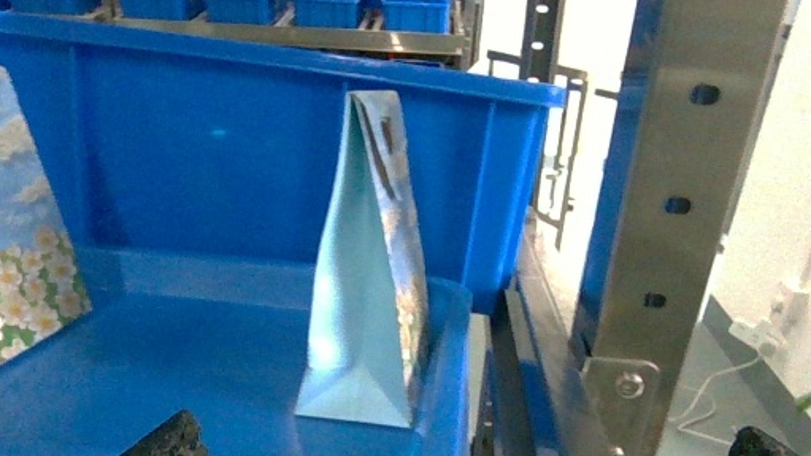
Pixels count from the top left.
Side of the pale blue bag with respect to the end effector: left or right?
left
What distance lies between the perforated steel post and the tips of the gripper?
Around 22.0 cm, I'd say.
